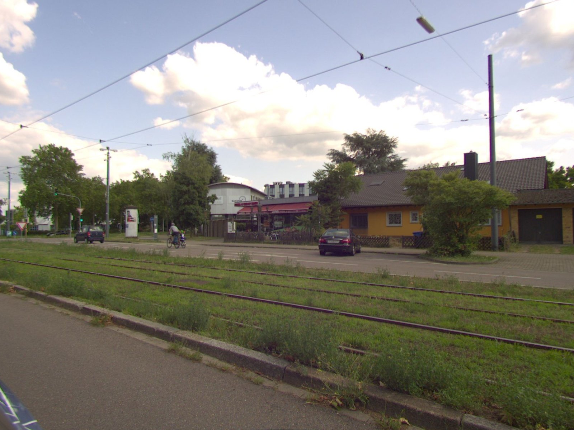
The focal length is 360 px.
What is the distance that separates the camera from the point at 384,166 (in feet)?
189

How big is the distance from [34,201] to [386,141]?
64.7 meters

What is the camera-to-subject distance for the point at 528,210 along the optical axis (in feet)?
78.7

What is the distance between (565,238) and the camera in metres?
22.6

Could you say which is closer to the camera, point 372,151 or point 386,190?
point 386,190

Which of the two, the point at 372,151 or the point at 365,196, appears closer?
the point at 365,196

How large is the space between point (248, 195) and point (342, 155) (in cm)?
1912

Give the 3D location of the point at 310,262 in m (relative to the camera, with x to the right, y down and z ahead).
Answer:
(1.01, 2.00, 15.39)

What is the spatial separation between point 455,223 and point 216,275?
1230cm

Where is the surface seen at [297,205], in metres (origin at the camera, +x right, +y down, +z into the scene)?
(1.05, -0.86, 33.95)

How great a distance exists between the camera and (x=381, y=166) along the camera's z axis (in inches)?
2236

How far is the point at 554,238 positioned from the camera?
23.1 metres

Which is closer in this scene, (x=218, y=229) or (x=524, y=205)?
(x=524, y=205)

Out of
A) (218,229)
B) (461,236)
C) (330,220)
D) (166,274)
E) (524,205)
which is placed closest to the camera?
(166,274)

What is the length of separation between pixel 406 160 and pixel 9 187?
7143cm

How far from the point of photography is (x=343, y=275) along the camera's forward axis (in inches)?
400

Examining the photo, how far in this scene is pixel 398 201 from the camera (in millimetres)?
31837

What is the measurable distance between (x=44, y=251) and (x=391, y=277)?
22505 mm

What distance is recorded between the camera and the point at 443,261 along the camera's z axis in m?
15.5

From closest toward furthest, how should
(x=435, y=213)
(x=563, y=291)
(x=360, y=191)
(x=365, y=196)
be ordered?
(x=563, y=291)
(x=435, y=213)
(x=360, y=191)
(x=365, y=196)

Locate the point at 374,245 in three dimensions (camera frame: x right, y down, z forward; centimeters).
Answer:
(615, 209, 2517)

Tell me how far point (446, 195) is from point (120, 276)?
1426cm

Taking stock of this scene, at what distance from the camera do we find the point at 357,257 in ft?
61.5
